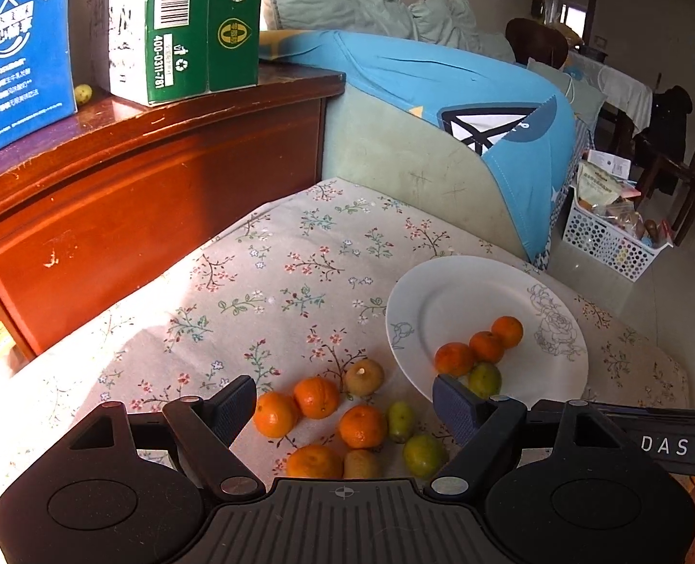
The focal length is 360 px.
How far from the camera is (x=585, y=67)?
1.580 metres

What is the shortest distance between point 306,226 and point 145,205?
187 millimetres

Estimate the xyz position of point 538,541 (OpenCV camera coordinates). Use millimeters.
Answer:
(31, 41, 40)

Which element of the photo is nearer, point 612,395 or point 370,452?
point 370,452

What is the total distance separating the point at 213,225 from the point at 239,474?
37.0 cm

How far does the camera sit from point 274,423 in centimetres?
22.2

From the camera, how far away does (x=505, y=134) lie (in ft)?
1.138

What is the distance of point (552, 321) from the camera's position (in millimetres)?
326

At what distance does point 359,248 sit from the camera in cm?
40.1

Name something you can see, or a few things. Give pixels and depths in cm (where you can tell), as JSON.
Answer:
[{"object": "small yellowish fruit", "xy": [83, 94], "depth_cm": 28.8}, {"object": "green box", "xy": [186, 24], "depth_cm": 22.2}, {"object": "red-brown wooden cabinet", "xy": [152, 188], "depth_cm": 30.1}, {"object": "blue box", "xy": [12, 48]}, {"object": "white basket", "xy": [606, 241], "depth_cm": 101.9}, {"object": "white plate", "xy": [466, 299], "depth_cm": 34.8}]

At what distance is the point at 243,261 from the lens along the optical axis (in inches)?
14.56

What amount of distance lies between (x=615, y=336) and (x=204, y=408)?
0.419 m

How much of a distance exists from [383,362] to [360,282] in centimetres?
9.8

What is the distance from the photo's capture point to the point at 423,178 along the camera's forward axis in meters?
0.440

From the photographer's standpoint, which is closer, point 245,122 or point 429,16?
point 245,122

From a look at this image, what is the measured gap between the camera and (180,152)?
1.004 ft

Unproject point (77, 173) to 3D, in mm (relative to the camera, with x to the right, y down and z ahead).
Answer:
(-222, -92, 226)
